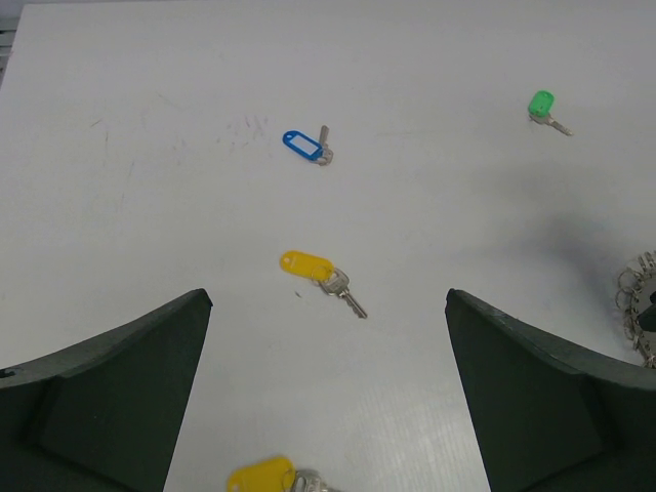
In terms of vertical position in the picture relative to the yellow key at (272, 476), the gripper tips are further up.
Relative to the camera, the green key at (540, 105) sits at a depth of 47.0 centimetres.
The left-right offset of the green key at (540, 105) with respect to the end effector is 24.9 centimetres right.
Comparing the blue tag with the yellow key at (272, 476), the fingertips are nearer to the yellow key.
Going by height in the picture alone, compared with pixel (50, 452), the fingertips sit higher.
